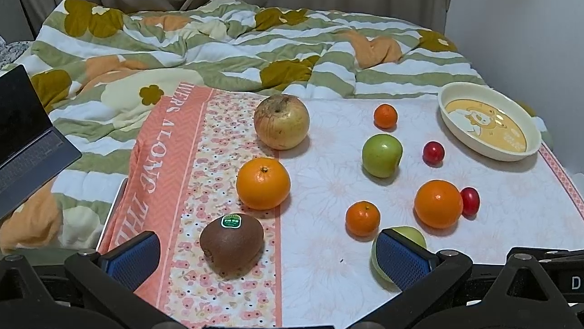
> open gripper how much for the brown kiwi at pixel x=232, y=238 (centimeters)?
approx. 6.1 centimeters
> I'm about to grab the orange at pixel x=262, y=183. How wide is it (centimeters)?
approx. 5.7 centimeters
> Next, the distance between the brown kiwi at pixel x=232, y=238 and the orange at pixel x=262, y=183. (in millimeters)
approx. 72 millimeters
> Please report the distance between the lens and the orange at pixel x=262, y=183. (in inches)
approx. 13.7 inches
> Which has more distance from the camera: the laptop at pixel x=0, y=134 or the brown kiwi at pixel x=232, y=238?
the laptop
